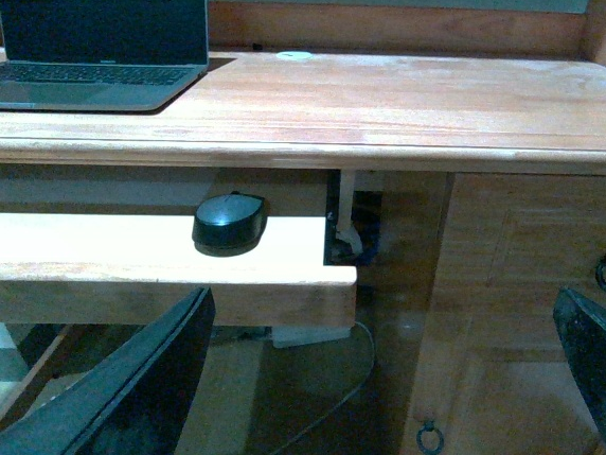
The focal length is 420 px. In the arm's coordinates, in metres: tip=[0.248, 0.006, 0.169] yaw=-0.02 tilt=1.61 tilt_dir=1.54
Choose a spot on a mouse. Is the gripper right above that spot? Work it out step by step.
Mouse: pixel (230, 222)
Spot straight below the gripper: below the picture
Offset right in the picture ≈ -0.103 m
Offset up in the picture ≈ 0.233 m
Picture right, in the arm's axes = (cos(yaw), sin(yaw)) = (cos(-0.02), sin(-0.02)) = (1.000, -0.020)
Picture up, in the arm's axes = (-sin(yaw), cos(yaw)) = (0.020, 1.000)
Move = offset right × picture right + offset up × picture up = -0.103 × (1.000, -0.020) + 0.233 × (0.020, 1.000) = (-0.098, 0.235) m
Goal = tip + move = (0.248, 0.006) + (-0.098, 0.235) = (0.150, 0.241) m
Distance to move = √((-0.098)² + 0.235²) = 0.255 m
Lined up (within 0.02 m)? 0.255 ≥ 0.02, so no
